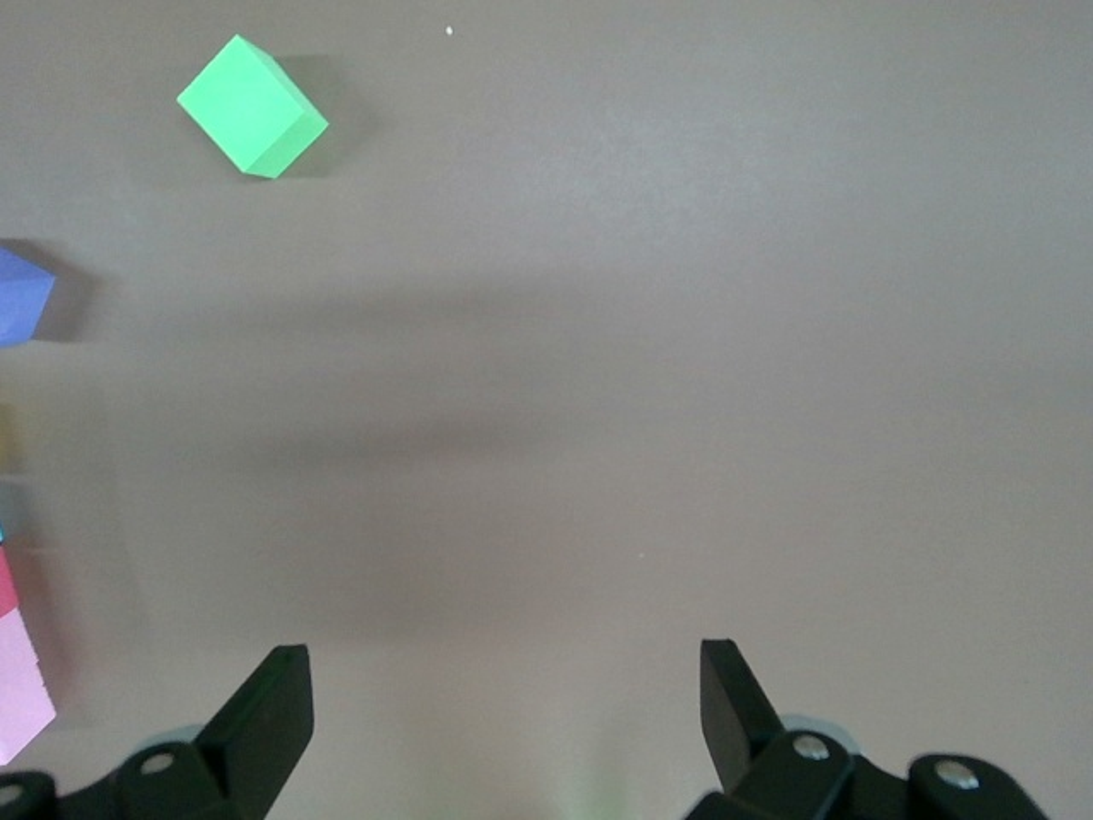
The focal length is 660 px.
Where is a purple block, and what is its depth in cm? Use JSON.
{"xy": [24, 282], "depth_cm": 49.2}
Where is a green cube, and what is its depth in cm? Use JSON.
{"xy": [245, 101], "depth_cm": 43.8}
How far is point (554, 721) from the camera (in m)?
0.65
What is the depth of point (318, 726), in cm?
64.1
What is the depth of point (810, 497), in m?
0.59
